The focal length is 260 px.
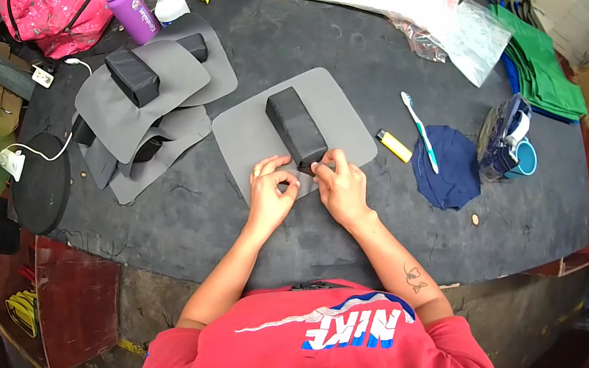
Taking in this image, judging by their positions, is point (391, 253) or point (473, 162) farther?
point (473, 162)

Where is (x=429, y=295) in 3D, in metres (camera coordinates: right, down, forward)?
(0.214, 0.176, 0.334)

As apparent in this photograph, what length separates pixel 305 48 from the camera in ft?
1.680

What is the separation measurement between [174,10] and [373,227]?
598 mm

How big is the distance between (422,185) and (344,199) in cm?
19.9

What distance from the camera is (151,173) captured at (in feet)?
1.518

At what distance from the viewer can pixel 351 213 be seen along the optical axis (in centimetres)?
39.0

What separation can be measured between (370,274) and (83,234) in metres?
0.628

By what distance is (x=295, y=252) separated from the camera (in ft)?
1.462

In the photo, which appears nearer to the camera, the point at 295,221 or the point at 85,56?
the point at 295,221

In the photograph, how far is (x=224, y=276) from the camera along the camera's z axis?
0.365 metres

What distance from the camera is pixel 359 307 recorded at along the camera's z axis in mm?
255

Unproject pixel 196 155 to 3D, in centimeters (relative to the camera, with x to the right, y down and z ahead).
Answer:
(-19.0, -5.3, 47.1)

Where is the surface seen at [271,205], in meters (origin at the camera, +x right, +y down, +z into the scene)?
(-0.036, 0.033, 0.391)

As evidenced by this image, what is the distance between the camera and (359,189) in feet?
1.293

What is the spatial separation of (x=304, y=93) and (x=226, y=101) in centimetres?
16.0

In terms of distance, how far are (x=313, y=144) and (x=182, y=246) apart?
304 millimetres

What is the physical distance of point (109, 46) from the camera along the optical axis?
52.5cm

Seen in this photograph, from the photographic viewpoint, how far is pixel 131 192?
1.490 ft

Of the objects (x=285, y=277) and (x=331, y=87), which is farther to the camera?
(x=331, y=87)

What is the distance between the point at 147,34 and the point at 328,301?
69.2cm
